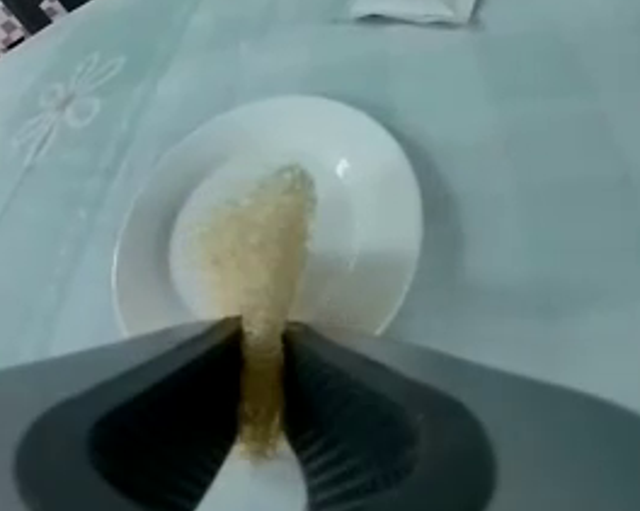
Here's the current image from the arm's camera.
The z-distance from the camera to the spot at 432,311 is 5.5 in.
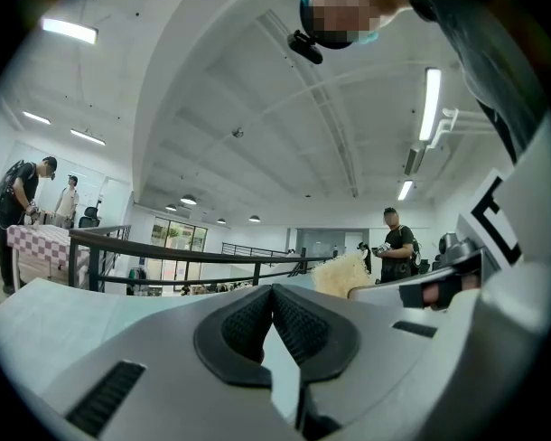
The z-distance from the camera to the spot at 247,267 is 217.5 in.
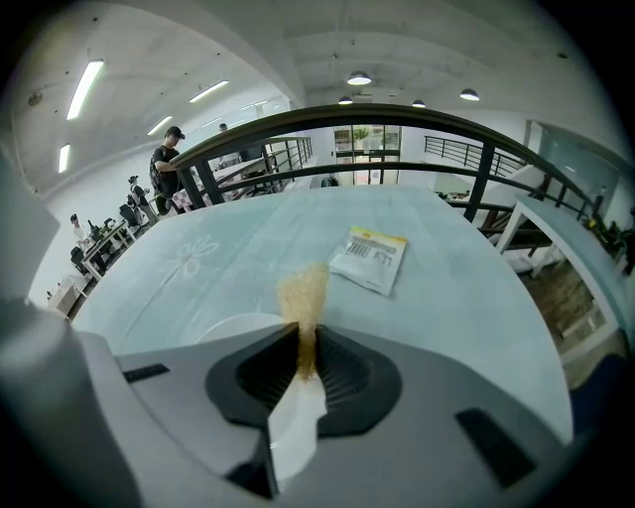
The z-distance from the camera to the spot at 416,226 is 9.2 in.
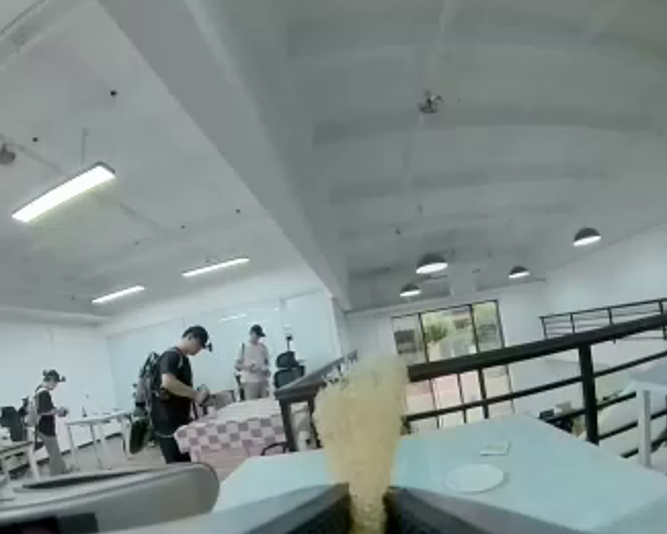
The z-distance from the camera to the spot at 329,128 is 132.4 in.
